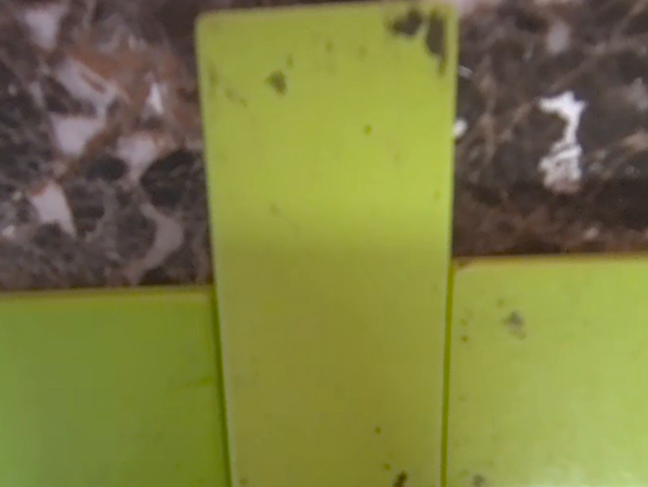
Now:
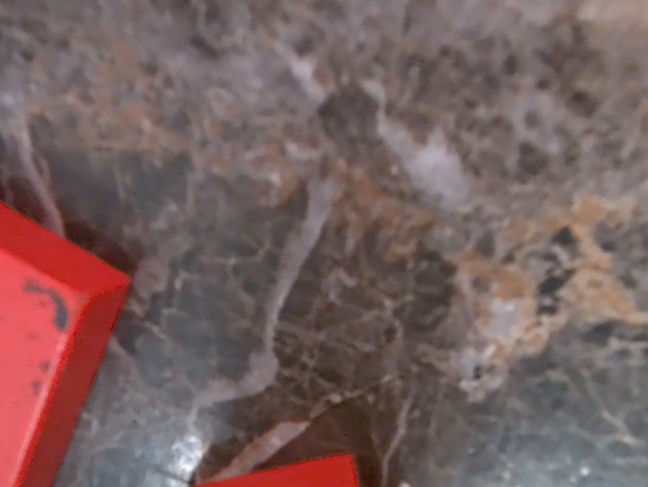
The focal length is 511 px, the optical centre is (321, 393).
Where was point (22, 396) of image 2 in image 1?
out of view
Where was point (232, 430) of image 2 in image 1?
out of view
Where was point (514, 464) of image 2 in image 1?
out of view
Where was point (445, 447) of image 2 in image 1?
out of view
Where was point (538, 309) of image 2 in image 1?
out of view
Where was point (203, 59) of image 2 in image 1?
out of view
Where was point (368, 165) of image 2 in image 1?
out of view
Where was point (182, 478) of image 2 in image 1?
out of view
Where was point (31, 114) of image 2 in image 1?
out of view
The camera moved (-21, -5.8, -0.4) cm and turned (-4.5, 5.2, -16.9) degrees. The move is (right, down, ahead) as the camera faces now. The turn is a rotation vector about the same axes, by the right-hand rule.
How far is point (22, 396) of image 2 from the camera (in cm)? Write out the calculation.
Match in image 1: out of view, so can't triangulate
Estimated depth ≈ 6.8 cm
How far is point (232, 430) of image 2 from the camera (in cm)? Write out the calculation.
Match in image 1: out of view, so can't triangulate
Estimated depth ≈ 8.4 cm
